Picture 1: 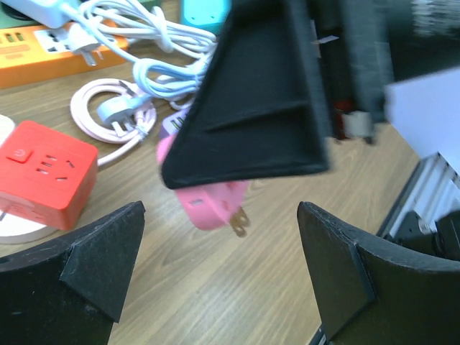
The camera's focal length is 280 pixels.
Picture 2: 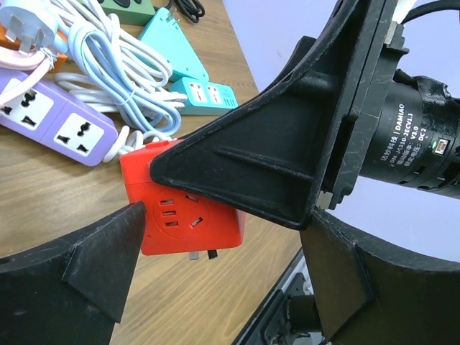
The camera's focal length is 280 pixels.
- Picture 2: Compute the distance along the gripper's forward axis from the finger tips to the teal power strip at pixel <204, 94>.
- 0.320 m
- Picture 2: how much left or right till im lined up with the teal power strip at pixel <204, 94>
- Left 0.038 m
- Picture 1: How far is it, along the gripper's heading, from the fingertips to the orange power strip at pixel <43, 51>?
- 0.221 m
